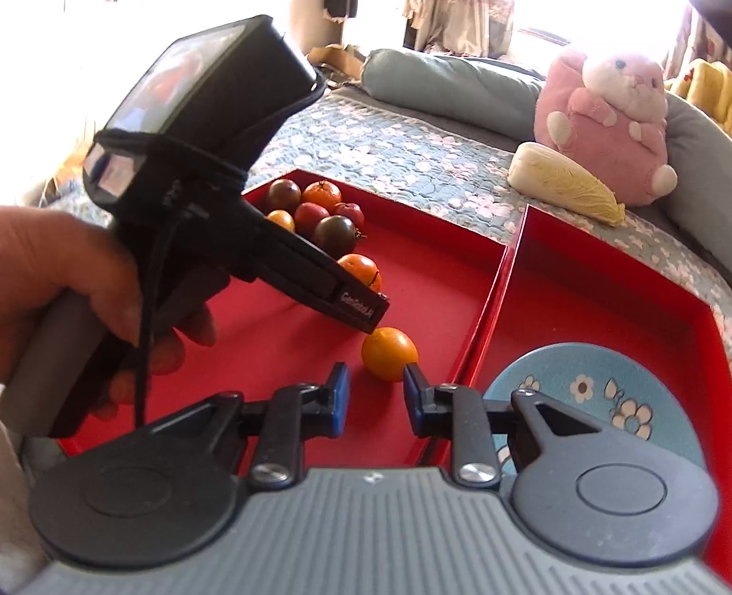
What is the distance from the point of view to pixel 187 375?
201mm

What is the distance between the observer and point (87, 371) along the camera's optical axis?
0.322ft

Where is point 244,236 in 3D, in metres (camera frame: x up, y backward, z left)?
(0.021, -0.115, 0.042)

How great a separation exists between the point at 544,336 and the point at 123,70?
5.064ft

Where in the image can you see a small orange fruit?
(388, 353)

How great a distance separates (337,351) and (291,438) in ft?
0.536

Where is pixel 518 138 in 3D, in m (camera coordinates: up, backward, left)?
(0.354, -0.681, -0.341)

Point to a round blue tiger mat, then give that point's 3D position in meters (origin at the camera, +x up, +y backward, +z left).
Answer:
[583, 387], at (-0.067, -0.216, -0.157)

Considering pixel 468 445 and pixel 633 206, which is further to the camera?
pixel 633 206

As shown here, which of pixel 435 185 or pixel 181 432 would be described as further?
pixel 435 185

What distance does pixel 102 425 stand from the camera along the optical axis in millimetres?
163

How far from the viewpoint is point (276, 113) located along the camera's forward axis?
0.102 metres

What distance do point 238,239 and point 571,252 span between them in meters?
0.293

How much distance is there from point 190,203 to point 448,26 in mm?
2469

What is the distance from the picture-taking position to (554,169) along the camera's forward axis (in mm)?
434

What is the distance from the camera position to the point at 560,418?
7.5 cm

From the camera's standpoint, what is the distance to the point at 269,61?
89mm

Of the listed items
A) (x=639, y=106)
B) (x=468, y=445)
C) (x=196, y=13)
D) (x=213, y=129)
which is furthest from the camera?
(x=196, y=13)

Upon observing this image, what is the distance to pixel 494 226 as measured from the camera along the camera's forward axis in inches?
15.29
